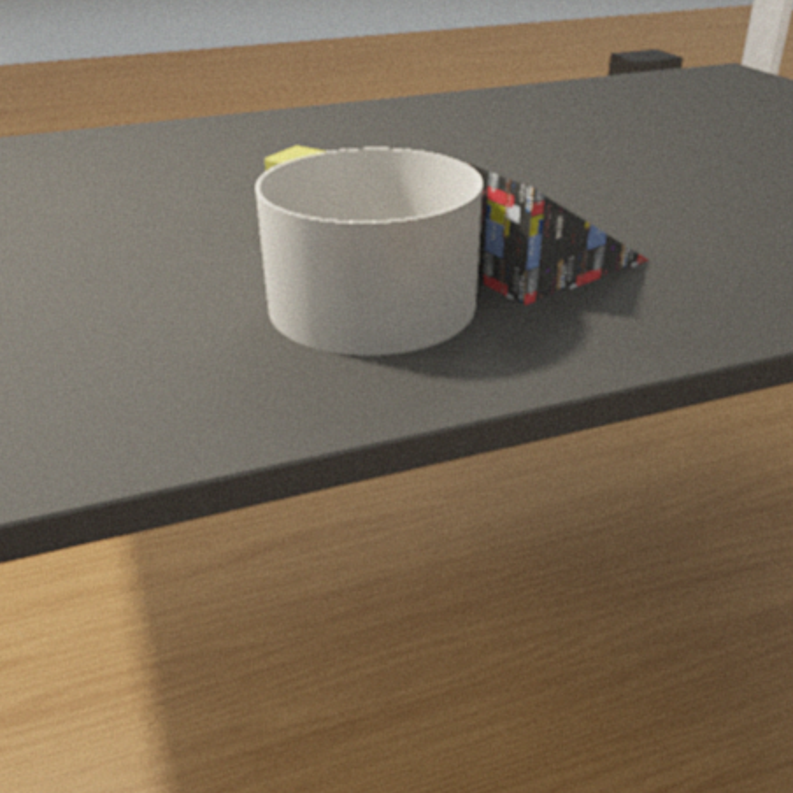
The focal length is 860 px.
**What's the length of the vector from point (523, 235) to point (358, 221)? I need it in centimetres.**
16.6

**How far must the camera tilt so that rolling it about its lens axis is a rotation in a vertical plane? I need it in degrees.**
32

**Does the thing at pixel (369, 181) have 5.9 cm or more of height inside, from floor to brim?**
Yes.

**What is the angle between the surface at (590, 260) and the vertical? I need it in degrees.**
0

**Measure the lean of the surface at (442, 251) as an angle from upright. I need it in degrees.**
0

